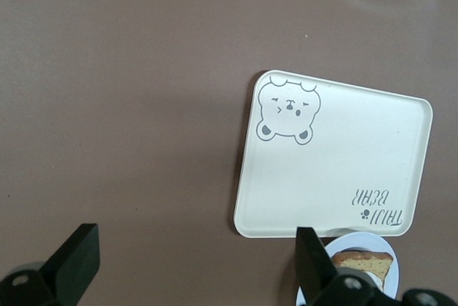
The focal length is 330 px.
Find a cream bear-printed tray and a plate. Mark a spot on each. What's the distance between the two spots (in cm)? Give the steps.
Cream bear-printed tray: at (333, 160), depth ≈ 57.6 cm
Plate: at (362, 240), depth ≈ 57.9 cm
Difference across the image ≈ 15.0 cm
Depth difference = 57.9 - 57.6 = 0.3 cm
Total distance = √(difference across the image² + depth difference²) = √(15.0² + 0.3²) = 15.0 cm
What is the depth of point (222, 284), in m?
0.531
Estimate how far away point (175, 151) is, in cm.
48.4
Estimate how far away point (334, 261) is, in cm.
55.8
